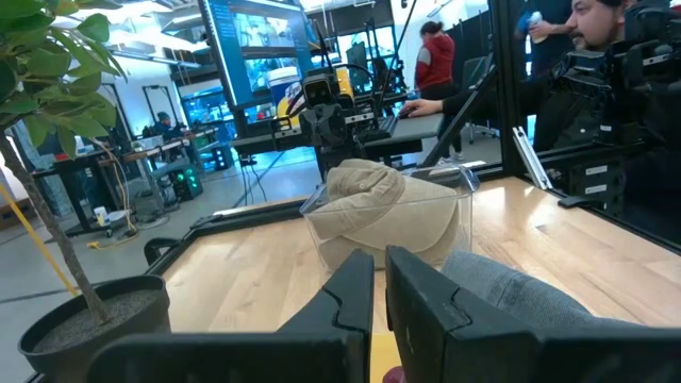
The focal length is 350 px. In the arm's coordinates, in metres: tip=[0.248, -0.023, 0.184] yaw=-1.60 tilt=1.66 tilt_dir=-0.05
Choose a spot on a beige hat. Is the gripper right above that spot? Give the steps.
Beige hat: pixel (386, 209)
Spot straight below the gripper: below the image
Gap right in the image ≈ 0.030 m
Gap up in the image ≈ 0.345 m
Image right, in the arm's axes = (cos(yaw), sin(yaw)) = (cos(-1.60), sin(-1.60)) = (-0.029, -1.000)
Image up, in the arm's axes = (-sin(yaw), cos(yaw)) = (1.000, -0.029)
Move = gap right × image right + gap up × image up = 0.030 × (-0.029, -1.000) + 0.345 × (1.000, -0.029) = (0.344, -0.040) m
Goal = tip + move = (0.248, -0.023) + (0.344, -0.040) = (0.592, -0.063) m
Distance to move = √(0.344² + (-0.040)²) = 0.346 m
Lined up (within 0.02 m)? 0.346 ≥ 0.02, so no
